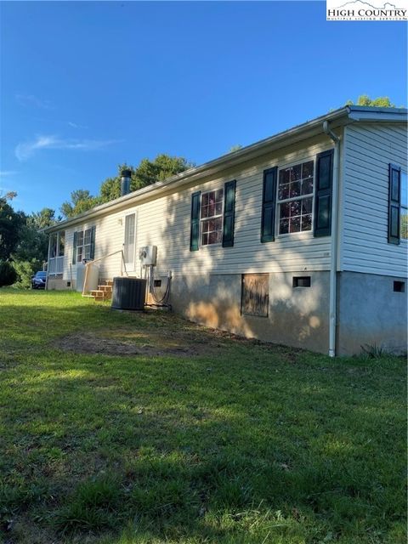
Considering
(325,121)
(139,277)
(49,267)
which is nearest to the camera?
(325,121)

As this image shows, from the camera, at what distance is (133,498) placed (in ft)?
7.72

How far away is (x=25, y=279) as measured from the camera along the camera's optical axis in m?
29.5

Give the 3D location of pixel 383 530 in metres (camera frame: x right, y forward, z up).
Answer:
(0.95, 2.17, -1.37)

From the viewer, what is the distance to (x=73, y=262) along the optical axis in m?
17.9

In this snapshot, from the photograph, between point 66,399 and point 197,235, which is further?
point 197,235

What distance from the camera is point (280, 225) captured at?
8.38 m

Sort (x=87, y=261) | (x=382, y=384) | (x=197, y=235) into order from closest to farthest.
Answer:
(x=382, y=384)
(x=197, y=235)
(x=87, y=261)

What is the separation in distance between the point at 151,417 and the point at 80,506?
133 cm

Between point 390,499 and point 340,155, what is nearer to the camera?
point 390,499

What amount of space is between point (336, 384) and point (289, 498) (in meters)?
3.08

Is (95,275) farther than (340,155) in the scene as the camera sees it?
Yes

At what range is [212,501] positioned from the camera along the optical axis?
7.75ft

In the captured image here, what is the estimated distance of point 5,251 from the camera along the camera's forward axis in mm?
38625

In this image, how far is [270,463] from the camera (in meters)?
2.82

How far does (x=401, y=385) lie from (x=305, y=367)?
1311 millimetres

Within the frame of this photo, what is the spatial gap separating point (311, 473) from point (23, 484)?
5.87 ft

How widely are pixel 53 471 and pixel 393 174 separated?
7.91 metres

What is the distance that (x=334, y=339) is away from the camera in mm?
7168

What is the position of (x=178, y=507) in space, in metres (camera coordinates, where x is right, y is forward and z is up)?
(-0.14, 2.31, -1.33)

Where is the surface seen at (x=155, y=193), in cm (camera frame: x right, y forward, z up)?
(-146, 1225, 234)

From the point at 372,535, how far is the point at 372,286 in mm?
6124

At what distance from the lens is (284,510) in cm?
231
